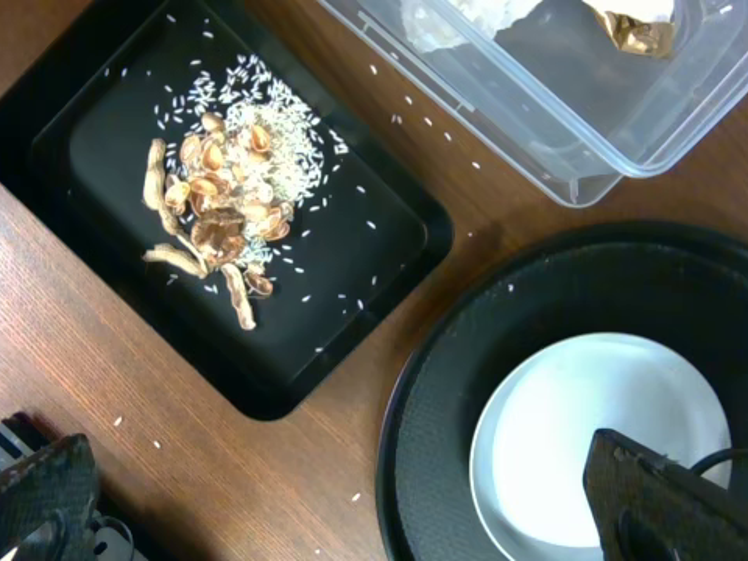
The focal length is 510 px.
[INFO] the shallow black tray seen at column 69, row 130 lateral side vs the fingertips: left
[INFO] lateral correction for the round black tray seen at column 658, row 281: right
[INFO] the round black tray seen at column 658, row 281 offset from fingertips along pointing direction (cm): 26.0
